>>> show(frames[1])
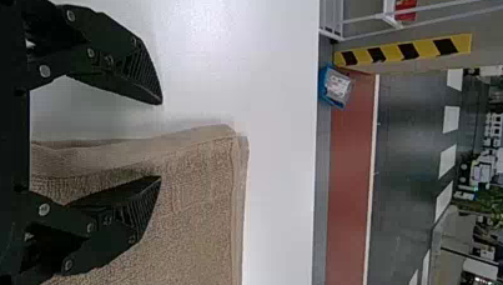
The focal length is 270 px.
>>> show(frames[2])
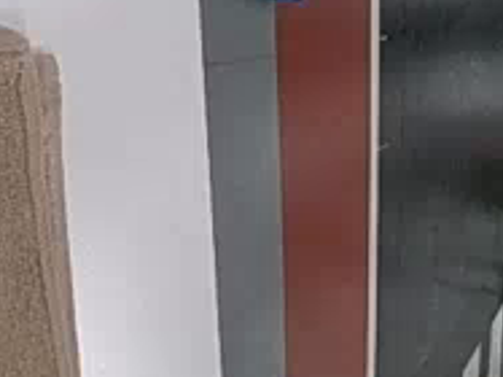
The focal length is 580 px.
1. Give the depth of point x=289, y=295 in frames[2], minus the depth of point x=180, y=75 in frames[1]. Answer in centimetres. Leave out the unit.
213.3
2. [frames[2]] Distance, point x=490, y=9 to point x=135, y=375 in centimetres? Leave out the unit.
484.3
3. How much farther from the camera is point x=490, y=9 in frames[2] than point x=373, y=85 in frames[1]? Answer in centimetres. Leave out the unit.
201.0
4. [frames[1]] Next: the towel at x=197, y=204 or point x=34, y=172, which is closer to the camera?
point x=34, y=172
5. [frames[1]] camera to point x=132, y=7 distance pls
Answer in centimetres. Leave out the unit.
18.0
